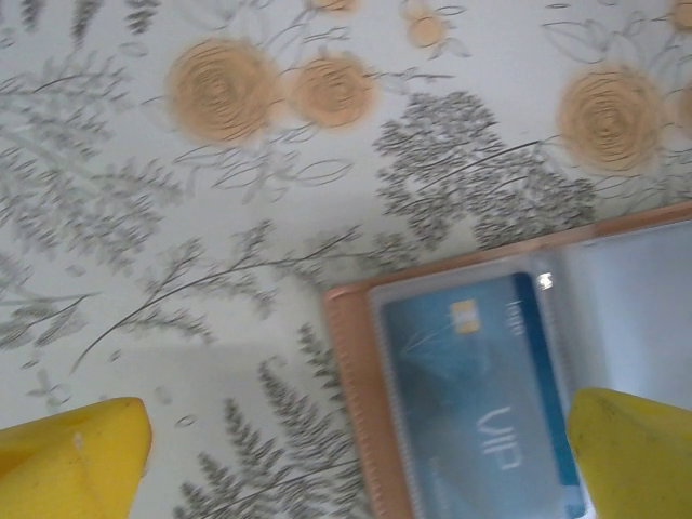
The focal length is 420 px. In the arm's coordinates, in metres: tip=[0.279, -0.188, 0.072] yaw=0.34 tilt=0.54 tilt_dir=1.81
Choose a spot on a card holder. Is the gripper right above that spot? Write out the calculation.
Card holder: pixel (351, 410)
Going straight down, the gripper lands at: (347, 371)
Error right in the picture: about 0.002 m
Error up in the picture: about -0.013 m
Picture right, in the arm's axes = (cos(yaw), sin(yaw)) = (cos(0.34), sin(0.34)) = (0.943, 0.333)
Picture up, in the arm's axes = (-sin(yaw), cos(yaw)) = (-0.333, 0.943)
Move = error right * picture right + error up * picture up = 0.002 * (0.943, 0.333) + (-0.013) * (-0.333, 0.943) = (0.006, -0.012) m
Goal = tip + move = (0.279, -0.188) + (0.006, -0.012) = (0.285, -0.200) m
Length of the move = sqrt(0.006^2 + (-0.012)^2) = 0.013 m
Lined up (within 0.02 m)? 0.013 < 0.02, so yes
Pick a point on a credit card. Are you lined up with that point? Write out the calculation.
Credit card: pixel (476, 401)
Going straight down, the gripper lands at: (347, 371)
Error right in the picture: about 0.043 m
Error up in the picture: about -0.010 m
Picture right, in the arm's axes = (cos(yaw), sin(yaw)) = (cos(0.34), sin(0.34)) = (0.943, 0.333)
Picture up, in the arm's axes = (-sin(yaw), cos(yaw)) = (-0.333, 0.943)
Move = error right * picture right + error up * picture up = 0.043 * (0.943, 0.333) + (-0.010) * (-0.333, 0.943) = (0.044, 0.005) m
Goal = tip + move = (0.279, -0.188) + (0.044, 0.005) = (0.323, -0.183) m
Length of the move = sqrt(0.044^2 + 0.005^2) = 0.044 m
Lined up (within 0.02 m)? 0.044 >= 0.02, so no
